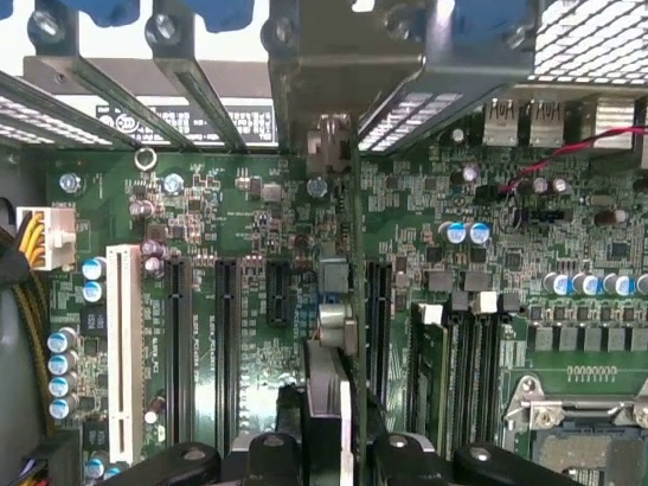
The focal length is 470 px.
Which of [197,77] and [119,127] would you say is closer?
[197,77]

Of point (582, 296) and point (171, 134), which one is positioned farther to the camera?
point (582, 296)

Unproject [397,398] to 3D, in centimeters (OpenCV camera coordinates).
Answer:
(3.1, 6.6, 19.7)

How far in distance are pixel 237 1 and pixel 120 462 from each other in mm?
184

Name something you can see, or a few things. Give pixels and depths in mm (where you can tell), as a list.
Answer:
- seated memory stick (430, 371): 180 mm
- CPU socket (588, 430): 203 mm
- green motherboard (220, 205): 190 mm
- gpu (325, 401)

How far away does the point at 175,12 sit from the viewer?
0.079 meters

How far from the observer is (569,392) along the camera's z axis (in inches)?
8.01

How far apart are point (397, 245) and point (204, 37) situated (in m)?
0.131

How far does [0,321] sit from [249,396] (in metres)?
0.100

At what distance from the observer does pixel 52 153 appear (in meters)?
0.183

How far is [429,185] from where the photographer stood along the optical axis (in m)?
0.195

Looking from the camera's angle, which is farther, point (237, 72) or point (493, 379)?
point (493, 379)

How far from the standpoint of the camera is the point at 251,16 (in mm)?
75

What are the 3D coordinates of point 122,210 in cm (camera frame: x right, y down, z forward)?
(-8.2, -1.3, 18.7)

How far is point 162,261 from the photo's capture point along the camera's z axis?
184 mm

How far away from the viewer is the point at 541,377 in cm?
20.2

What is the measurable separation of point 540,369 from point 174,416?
157mm

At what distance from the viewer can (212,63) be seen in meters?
0.086
